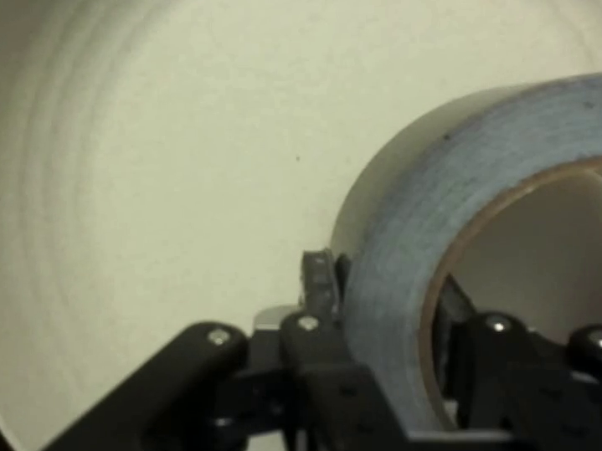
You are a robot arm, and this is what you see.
Which of the plate at x=218, y=124 or the tape at x=398, y=238 is the shorter distance from the camera? tape
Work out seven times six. Forty-two
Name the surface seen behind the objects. A pale, cream-coloured round surface
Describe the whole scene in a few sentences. A black robotic gripper holds a roll of tape by its rim, with one finger inside the ring and the other outside. The roll has greyish sides and a brown inner core. Behind it is a pale, cream-coloured round surface with faint ridges near its edge.
What's the as-the-crow-flies distance from the spot at x=531, y=188 to the tape at x=398, y=238, in m? 0.030
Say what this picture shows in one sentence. A black gripper is grasping a roll of tape over a pale round surface that looks like a plate.
